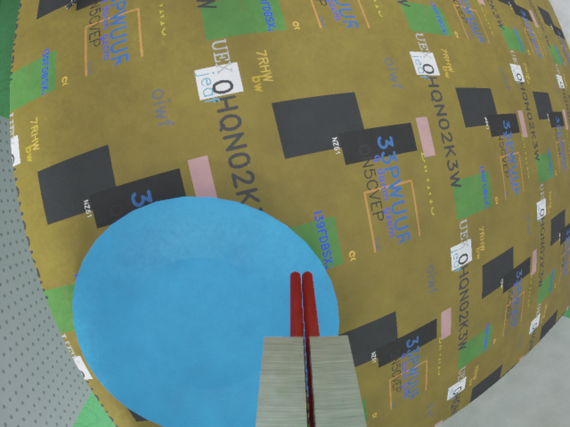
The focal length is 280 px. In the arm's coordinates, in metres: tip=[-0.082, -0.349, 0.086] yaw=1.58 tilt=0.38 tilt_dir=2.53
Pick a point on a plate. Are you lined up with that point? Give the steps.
Plate: at (191, 308)
Going straight down, the gripper lands at: (280, 257)
Offset right in the picture ≈ -0.076 m
Offset up in the picture ≈ -0.046 m
Picture right, in the arm's axes = (cos(yaw), sin(yaw)) = (cos(1.58), sin(1.58)) = (-0.009, 1.000)
Picture up, in the arm's axes = (-sin(yaw), cos(yaw)) = (-1.000, -0.009)
Move = offset right × picture right + offset up × picture up = -0.076 × (-0.009, 1.000) + (-0.046) × (-1.000, -0.009) = (0.047, -0.076) m
Goal = tip + move = (-0.082, -0.349) + (0.047, -0.076) = (-0.035, -0.425) m
Distance to move = √(0.047² + (-0.076)²) = 0.089 m
Lined up (within 0.02 m)? 0.089 ≥ 0.02, so no
